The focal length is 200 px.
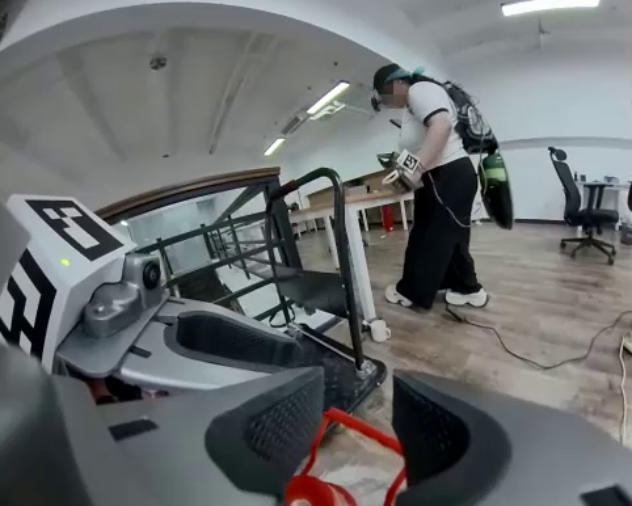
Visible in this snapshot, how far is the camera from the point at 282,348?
0.160 m

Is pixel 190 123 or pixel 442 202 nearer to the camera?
pixel 442 202

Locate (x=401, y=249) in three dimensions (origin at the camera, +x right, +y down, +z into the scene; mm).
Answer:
(1167, -60, 2530)

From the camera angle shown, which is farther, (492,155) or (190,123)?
(190,123)

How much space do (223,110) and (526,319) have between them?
18.800ft

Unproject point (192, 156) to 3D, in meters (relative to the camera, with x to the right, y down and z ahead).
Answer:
(-3.895, -3.003, 5.591)

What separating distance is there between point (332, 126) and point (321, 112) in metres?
1.713

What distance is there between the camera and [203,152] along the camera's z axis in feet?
18.863

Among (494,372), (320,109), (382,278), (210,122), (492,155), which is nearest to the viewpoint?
(494,372)

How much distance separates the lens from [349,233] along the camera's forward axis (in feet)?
3.302

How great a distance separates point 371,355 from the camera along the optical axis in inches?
34.19

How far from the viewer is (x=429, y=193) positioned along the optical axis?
88.5 cm

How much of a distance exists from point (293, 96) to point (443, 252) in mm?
4859

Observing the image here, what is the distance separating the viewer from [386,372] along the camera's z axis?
0.569 metres

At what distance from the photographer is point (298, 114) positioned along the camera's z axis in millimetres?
4119

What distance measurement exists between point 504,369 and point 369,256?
2180mm

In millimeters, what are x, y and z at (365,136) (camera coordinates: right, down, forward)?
(1176, -3047, 4698)

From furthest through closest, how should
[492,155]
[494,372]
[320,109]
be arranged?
[320,109] → [492,155] → [494,372]

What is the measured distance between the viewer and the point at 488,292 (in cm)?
101.1

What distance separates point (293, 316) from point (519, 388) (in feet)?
4.221

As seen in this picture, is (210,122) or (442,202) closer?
(442,202)

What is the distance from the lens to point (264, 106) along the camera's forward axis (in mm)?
4227

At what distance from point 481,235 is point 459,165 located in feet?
7.536
